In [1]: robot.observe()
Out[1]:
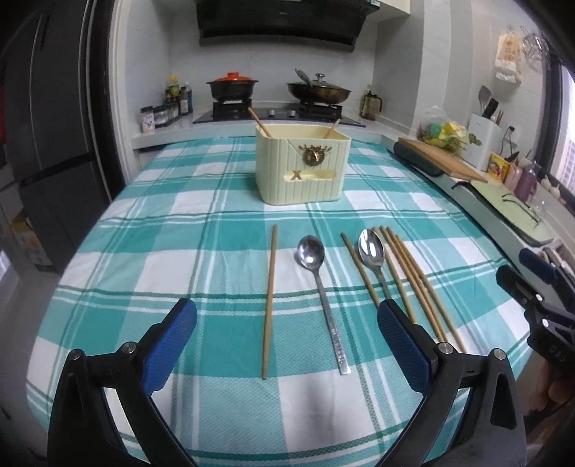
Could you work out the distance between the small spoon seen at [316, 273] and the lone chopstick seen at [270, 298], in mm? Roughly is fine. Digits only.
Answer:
67
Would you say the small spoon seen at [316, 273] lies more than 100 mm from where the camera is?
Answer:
yes
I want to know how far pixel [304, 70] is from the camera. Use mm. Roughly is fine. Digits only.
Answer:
1033
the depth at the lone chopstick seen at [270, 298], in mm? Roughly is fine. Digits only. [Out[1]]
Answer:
238
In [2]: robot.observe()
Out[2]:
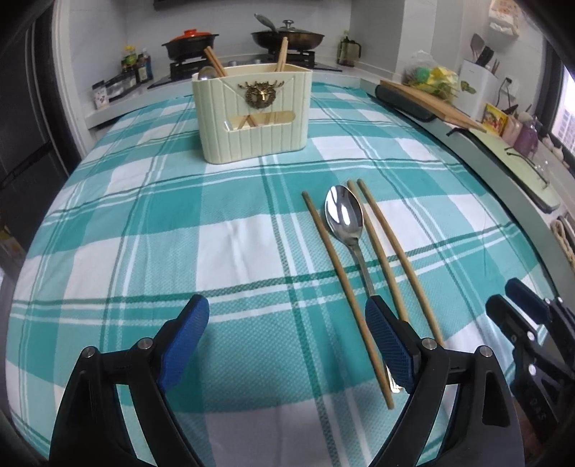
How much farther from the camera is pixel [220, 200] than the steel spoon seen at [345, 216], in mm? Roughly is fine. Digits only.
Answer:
32
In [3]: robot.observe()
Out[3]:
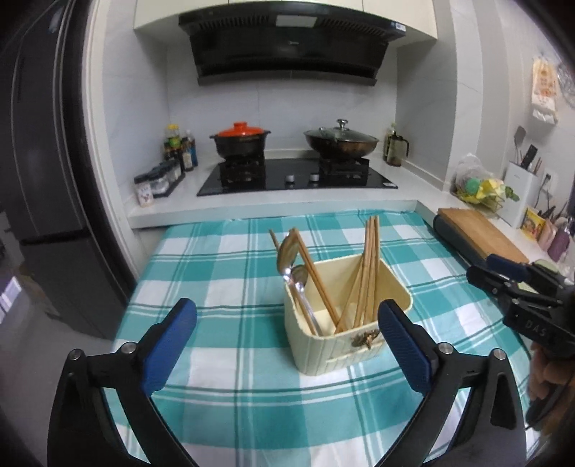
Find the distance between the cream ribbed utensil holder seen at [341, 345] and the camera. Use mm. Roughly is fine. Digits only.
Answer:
237
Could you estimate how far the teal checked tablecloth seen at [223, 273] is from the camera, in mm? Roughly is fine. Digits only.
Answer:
479
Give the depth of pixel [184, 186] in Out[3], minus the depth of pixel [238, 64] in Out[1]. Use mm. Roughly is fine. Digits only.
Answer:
-160
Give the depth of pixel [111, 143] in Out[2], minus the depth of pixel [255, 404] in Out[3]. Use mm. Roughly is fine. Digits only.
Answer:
129
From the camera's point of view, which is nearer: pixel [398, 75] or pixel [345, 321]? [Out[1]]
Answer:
pixel [345, 321]
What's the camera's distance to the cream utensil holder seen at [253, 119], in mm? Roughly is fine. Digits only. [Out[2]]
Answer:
253
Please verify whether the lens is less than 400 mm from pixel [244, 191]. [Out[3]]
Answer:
no
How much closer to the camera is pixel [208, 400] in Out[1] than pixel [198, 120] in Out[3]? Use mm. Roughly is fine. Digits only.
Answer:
819
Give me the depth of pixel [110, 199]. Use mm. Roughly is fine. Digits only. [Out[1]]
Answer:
714
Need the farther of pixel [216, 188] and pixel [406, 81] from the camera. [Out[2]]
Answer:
pixel [406, 81]
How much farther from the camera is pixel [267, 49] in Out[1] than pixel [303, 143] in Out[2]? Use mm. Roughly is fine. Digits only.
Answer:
612
